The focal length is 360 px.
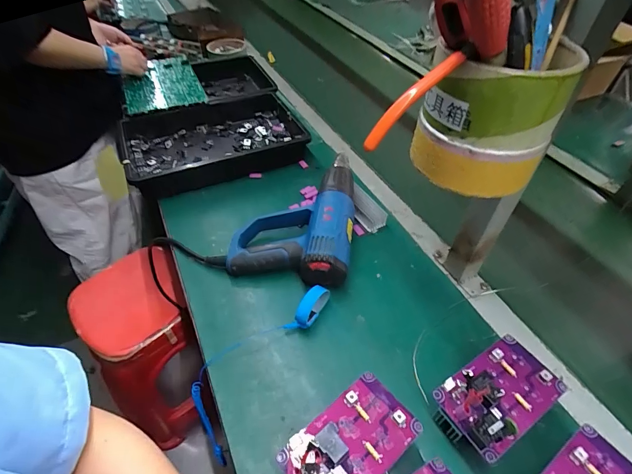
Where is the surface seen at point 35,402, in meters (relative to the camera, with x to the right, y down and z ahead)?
(-0.194, 0.115, 0.253)

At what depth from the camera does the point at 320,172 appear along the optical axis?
0.744 metres

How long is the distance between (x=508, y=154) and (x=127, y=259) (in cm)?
89.2

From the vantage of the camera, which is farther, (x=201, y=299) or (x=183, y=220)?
(x=183, y=220)

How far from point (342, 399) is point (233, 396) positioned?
14.5cm

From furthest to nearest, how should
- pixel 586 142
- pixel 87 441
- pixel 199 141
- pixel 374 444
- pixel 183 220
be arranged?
pixel 586 142 > pixel 199 141 > pixel 183 220 > pixel 374 444 > pixel 87 441

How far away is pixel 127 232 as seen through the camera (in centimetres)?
103.7

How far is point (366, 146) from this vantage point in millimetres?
303

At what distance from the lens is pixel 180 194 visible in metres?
0.713

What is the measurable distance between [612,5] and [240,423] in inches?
21.89

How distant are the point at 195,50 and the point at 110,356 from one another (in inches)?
31.19

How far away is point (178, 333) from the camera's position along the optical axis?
87.5 centimetres

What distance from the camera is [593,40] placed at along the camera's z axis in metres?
0.330

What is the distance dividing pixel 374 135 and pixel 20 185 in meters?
0.915

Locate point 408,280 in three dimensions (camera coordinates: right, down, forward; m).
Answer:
(0.153, 0.072, 0.605)

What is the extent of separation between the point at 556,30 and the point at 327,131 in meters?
0.730

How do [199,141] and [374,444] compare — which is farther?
[199,141]

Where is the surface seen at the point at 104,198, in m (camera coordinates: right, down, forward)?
(-0.522, -0.096, 0.899)

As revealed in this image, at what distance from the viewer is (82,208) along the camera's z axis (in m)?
0.910

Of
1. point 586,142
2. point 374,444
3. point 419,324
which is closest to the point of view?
point 374,444

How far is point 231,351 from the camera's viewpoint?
0.499 meters

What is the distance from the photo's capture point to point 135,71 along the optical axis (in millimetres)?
805

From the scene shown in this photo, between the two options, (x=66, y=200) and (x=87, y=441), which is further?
(x=66, y=200)
